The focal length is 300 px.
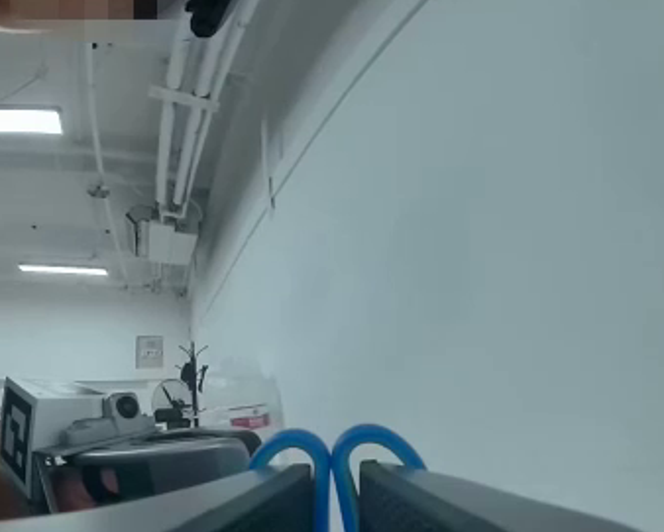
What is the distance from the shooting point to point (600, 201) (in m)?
0.328

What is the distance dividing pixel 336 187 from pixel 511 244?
601 millimetres

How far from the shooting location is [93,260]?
308.7cm

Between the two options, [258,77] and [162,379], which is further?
[162,379]

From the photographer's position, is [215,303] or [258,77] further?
[215,303]

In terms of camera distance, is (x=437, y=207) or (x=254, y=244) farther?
(x=254, y=244)

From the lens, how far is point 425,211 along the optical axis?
0.617m

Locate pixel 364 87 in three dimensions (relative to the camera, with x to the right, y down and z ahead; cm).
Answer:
(9.7, -55.0, 86.6)

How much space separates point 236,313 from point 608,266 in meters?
1.753

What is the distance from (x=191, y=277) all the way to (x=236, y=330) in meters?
2.268

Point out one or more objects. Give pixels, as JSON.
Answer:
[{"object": "scissors", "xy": [332, 509]}]

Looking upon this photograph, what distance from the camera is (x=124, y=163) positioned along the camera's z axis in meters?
2.155

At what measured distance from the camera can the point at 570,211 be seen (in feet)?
1.193

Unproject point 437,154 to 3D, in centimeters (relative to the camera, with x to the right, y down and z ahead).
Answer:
(21.8, -23.9, 60.3)

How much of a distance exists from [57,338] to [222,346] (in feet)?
9.582

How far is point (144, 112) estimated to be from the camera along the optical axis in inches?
74.35

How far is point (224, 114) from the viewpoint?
2.094 metres

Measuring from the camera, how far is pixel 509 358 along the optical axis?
0.411 m
